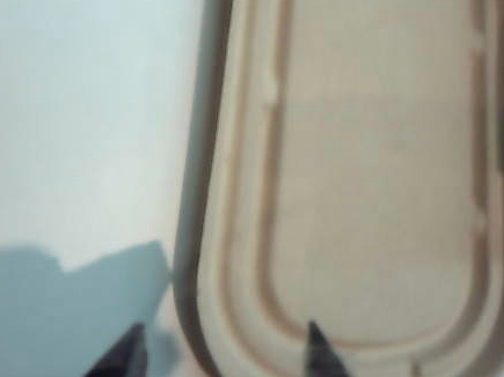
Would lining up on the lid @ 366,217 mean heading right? Yes
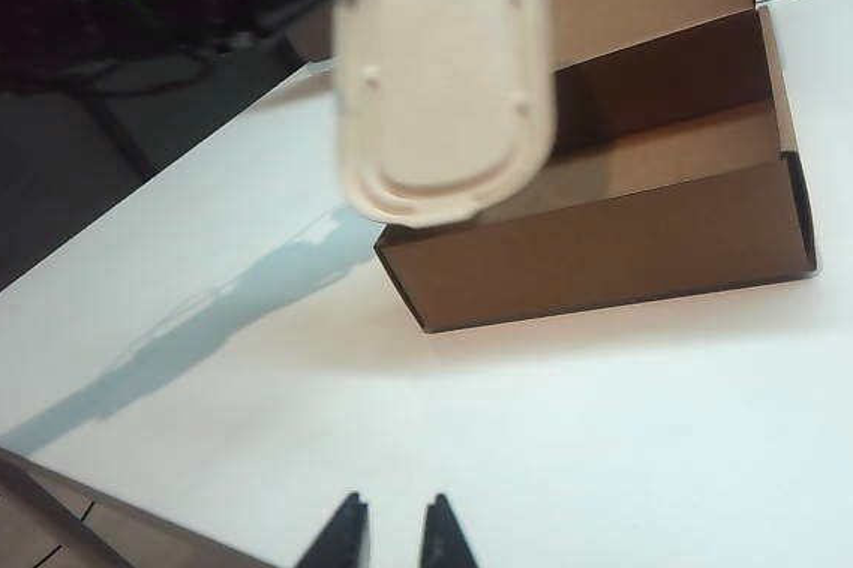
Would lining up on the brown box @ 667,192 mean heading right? Yes
